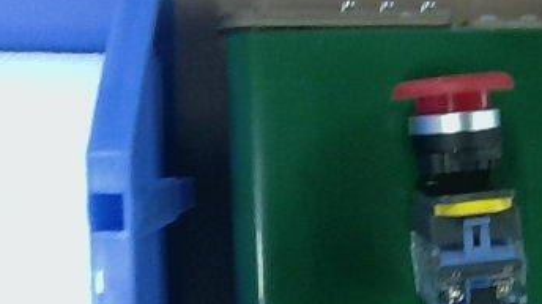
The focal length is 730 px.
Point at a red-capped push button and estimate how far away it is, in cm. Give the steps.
Position in the image: (454, 93)
Edge pixels: (396, 99), (509, 88)
Size in pixels = √((509 − 396)² + (99 − 88)²) = 114 px
Real size ≈ 4.3 cm
Distance from the camera = focal length × real size ÷ size in pixels = 730 × 4.3 ÷ 114 = 27.5 cm
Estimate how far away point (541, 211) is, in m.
0.28
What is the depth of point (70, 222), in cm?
31.0
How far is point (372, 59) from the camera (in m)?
0.27
